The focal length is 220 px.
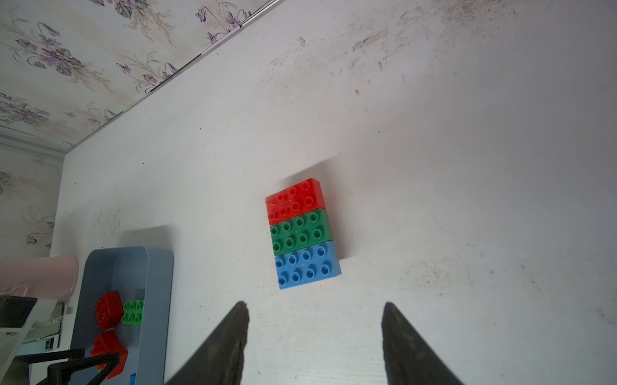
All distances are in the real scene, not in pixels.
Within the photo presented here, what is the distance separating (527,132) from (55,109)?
0.897 meters

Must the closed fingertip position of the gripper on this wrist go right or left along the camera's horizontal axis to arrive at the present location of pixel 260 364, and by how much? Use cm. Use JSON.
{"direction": "left", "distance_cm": 5.9}

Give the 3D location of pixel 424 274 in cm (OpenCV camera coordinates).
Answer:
(11.0, 7.4, 20.6)

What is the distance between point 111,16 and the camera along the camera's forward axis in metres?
0.390

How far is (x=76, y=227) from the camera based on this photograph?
1.664 feet

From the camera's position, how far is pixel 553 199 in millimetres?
180

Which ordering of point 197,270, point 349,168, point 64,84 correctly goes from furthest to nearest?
point 64,84, point 197,270, point 349,168

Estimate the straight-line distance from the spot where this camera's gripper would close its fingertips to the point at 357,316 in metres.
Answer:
0.154

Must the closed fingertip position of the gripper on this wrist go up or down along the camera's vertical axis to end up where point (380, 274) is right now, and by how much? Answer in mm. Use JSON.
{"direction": "down", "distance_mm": 29}

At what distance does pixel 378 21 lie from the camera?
11.14 inches

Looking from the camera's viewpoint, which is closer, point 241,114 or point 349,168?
point 349,168

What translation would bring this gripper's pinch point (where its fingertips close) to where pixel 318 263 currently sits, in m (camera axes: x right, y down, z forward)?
(0.009, 0.015, 0.115)

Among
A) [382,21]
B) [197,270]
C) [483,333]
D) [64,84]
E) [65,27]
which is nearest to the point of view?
[483,333]

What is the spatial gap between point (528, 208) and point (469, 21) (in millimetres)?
194

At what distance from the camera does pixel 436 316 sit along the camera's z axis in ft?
0.645

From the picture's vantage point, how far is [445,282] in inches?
7.81

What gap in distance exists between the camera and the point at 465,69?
22.8 cm

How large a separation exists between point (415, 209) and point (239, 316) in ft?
0.630

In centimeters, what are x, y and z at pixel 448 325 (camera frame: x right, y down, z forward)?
(12.3, 11.1, 19.2)

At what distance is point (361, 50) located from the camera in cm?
28.5

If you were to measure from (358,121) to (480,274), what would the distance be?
189 mm

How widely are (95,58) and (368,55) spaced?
1.815 ft

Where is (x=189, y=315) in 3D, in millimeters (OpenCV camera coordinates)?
(-176, 169, 315)

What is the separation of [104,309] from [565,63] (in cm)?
67.3

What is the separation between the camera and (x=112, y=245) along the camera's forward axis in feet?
1.418

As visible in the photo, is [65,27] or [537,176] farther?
[65,27]

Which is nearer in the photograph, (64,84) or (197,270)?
(197,270)
